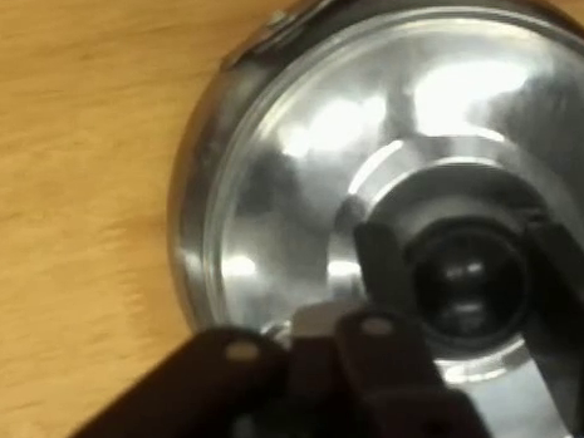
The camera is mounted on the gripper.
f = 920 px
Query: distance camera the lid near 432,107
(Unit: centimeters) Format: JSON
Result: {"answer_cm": 17.2}
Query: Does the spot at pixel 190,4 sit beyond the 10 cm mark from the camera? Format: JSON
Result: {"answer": true}
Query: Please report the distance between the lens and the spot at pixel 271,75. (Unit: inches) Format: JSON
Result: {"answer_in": 6.9}
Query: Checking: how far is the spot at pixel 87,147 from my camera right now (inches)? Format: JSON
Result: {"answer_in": 9.8}
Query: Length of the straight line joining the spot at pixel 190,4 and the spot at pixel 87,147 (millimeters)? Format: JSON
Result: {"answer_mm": 48}
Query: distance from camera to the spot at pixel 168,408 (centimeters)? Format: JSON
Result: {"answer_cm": 10.8}
